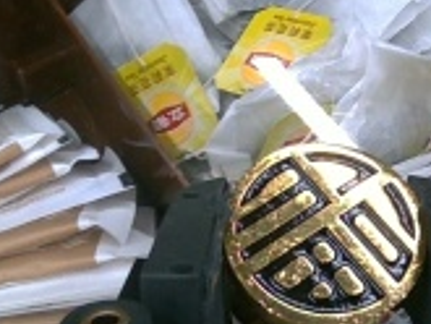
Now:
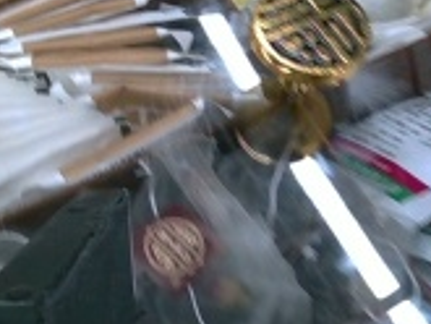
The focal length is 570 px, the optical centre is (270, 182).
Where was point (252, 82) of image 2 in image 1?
hidden
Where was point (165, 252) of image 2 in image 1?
out of view
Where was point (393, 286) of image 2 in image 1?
out of view
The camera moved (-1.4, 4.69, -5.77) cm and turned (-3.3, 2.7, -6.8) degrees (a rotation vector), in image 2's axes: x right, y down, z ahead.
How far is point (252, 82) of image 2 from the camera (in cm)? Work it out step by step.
Match in image 1: hidden, so can't triangulate
Depth ≈ 17.7 cm
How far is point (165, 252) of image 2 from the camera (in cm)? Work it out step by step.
Match in image 1: out of view, so can't triangulate
Depth ≈ 14.6 cm
